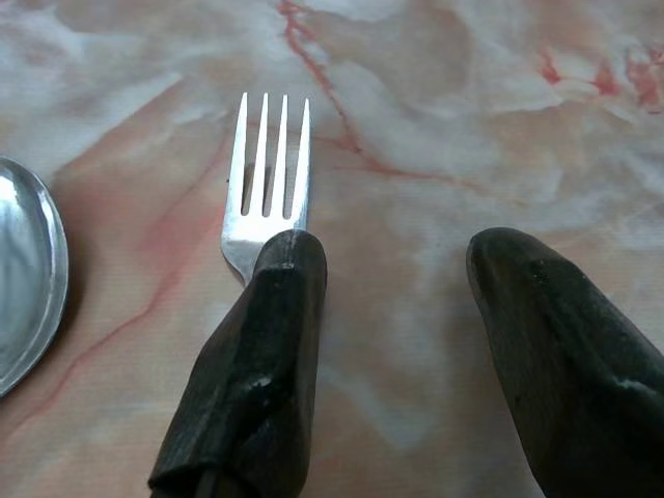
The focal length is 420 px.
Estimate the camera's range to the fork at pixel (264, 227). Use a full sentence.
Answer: From the lens, the fork at pixel (264, 227) is about 116 millimeters away.
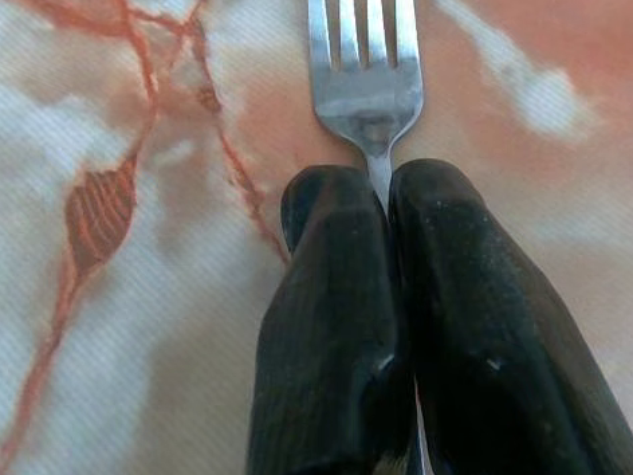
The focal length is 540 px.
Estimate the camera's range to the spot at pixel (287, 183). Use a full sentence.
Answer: From the lens, the spot at pixel (287, 183) is about 107 millimeters away.
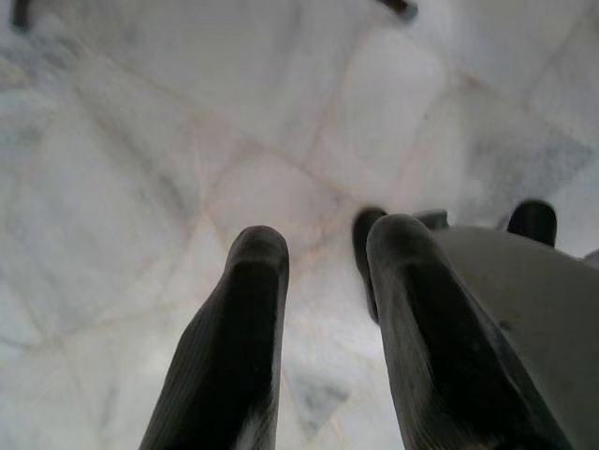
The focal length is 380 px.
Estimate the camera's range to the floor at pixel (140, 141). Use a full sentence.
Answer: From the lens, the floor at pixel (140, 141) is about 624 millimeters away.
